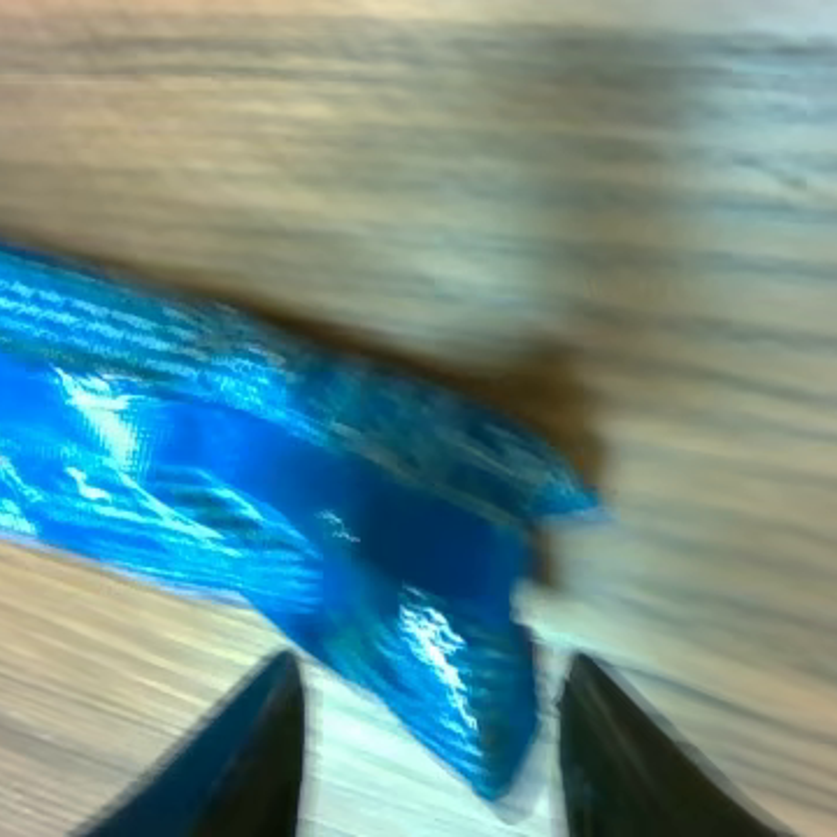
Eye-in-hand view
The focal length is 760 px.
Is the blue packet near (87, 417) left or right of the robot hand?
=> left
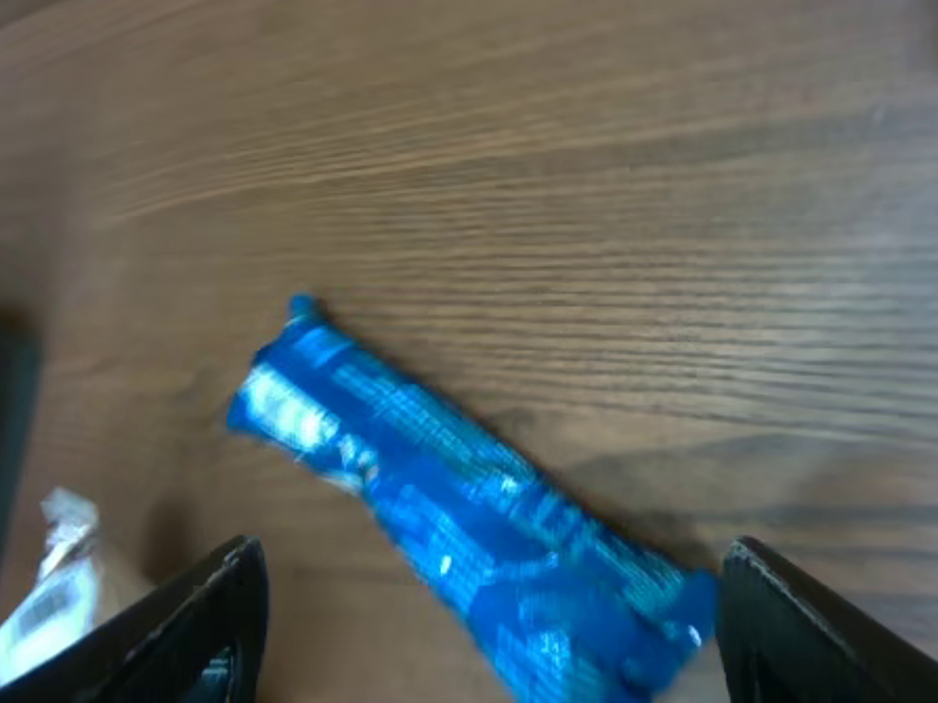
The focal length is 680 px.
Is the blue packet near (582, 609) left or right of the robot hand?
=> right
